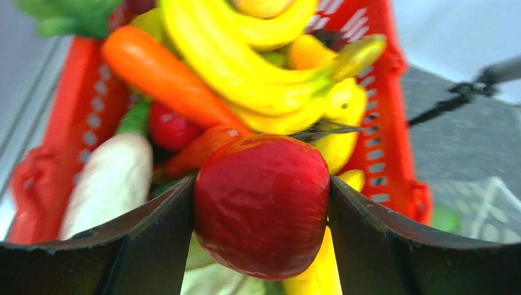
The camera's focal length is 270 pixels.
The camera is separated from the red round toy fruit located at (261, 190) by 11.6 cm.
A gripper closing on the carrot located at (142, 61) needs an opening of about 3.6 cm.
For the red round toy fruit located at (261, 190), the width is 6.3 cm.
